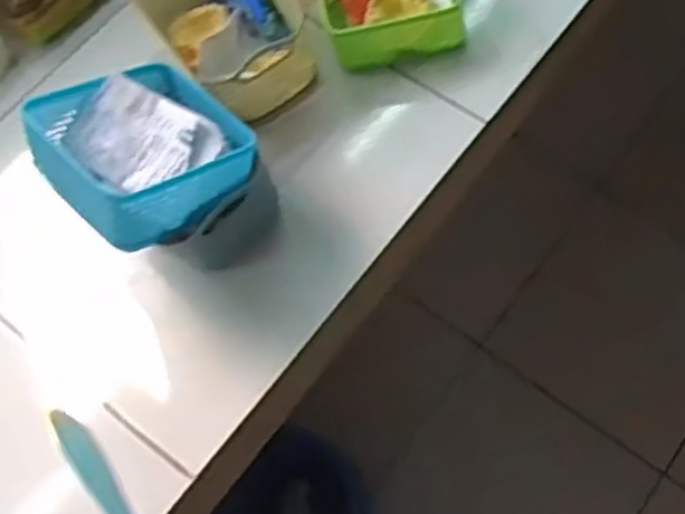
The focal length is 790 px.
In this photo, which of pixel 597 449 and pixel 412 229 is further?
pixel 597 449

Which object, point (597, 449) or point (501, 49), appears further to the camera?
point (597, 449)

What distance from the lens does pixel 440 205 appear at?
0.771 metres

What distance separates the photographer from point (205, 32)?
2.696ft

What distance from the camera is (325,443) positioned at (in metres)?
1.396

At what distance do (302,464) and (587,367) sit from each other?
553mm

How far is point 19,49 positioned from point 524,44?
509 millimetres

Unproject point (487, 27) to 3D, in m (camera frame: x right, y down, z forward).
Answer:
(0.151, -0.234, 0.793)

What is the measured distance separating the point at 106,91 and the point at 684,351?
1.121 m

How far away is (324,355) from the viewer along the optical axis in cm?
75.1

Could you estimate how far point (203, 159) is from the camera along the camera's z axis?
2.262 ft

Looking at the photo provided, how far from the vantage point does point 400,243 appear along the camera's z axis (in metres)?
0.763

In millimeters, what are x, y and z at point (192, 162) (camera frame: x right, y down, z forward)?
(-113, -77, 687)

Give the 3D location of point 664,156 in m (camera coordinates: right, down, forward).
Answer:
(0.612, -0.190, 1.414)

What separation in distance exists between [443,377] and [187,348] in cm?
74.7

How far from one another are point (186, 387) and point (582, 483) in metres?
0.870

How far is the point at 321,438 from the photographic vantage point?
4.577 ft

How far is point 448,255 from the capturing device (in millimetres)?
1551

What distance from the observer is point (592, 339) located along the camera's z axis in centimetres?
150.2

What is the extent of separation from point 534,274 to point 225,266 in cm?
94.6
